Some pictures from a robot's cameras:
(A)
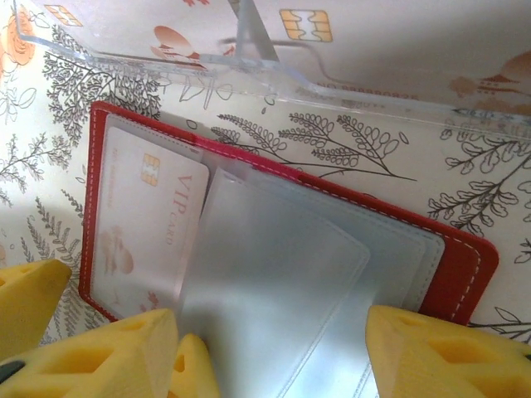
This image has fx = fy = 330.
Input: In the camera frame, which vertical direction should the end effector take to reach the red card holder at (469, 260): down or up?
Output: up
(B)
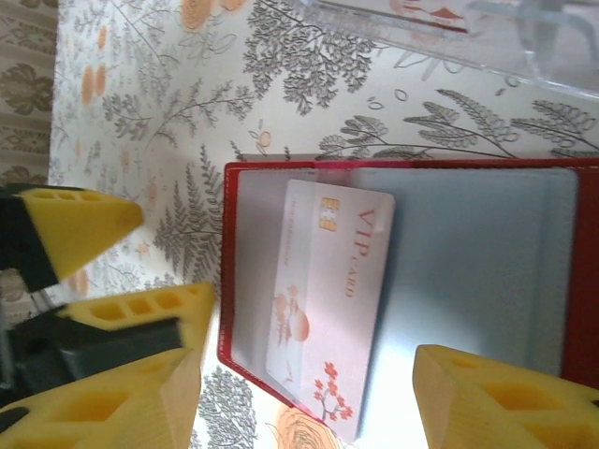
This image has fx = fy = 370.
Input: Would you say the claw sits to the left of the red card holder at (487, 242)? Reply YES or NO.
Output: YES
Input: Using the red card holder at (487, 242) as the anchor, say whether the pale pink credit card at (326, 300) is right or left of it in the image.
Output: left
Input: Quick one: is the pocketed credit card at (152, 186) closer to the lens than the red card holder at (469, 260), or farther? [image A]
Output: farther
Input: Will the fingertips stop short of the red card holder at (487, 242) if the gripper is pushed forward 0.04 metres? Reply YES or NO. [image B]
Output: NO
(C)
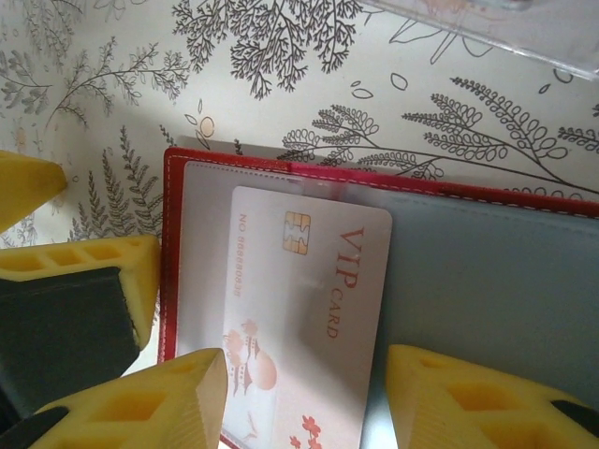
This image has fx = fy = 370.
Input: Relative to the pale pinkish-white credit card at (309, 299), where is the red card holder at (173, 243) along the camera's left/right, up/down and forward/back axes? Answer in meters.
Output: left by 0.05 metres, up by 0.01 metres, forward by 0.03 metres
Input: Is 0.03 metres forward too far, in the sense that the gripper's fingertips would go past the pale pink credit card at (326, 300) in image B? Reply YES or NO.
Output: NO
